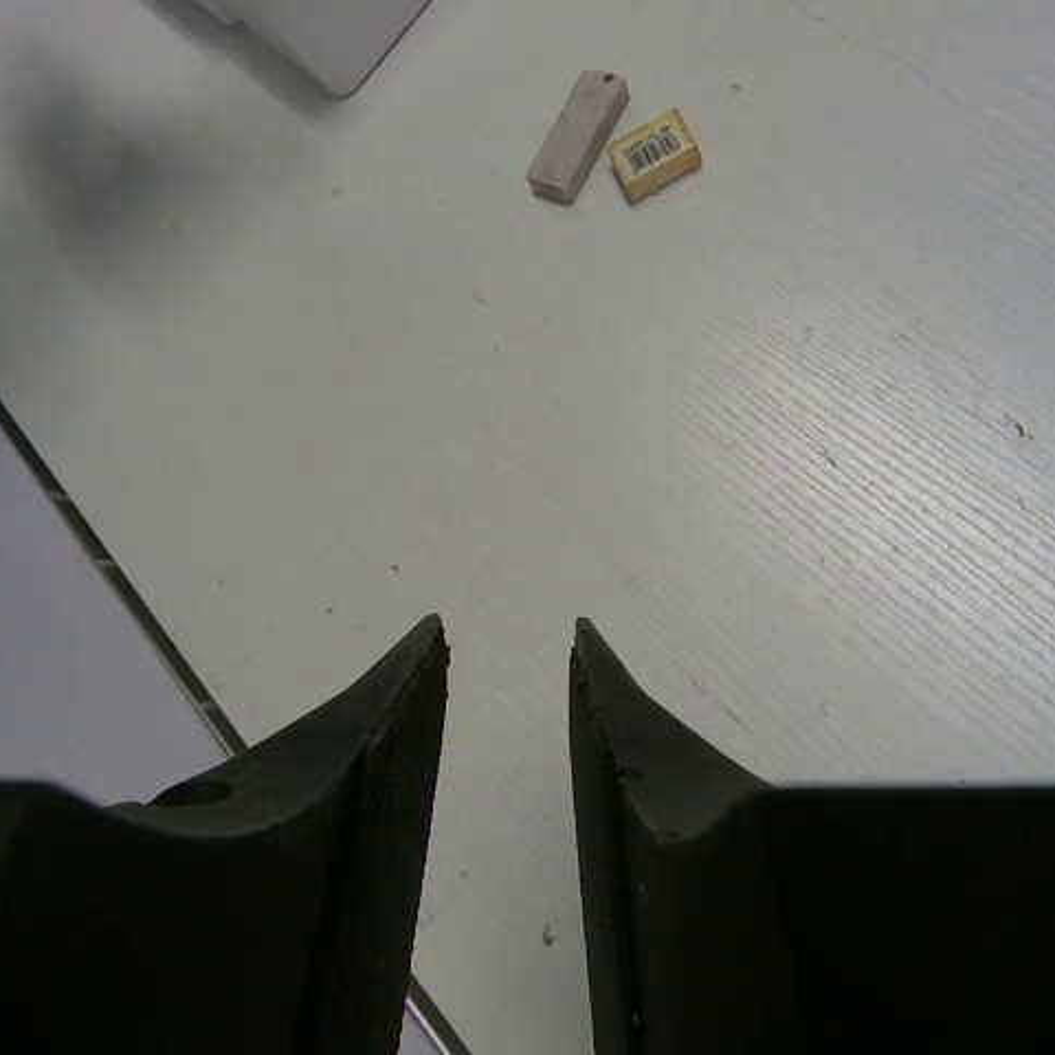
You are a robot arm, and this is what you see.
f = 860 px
Operator: What is the true length of the small pale rectangular block @ <559, 170>, not its size in pixels?
Robot: 5.9 cm
Operator: Give the depth of the small pale rectangular block @ <559, 170> relative to the camera.
Robot: 35.9 cm
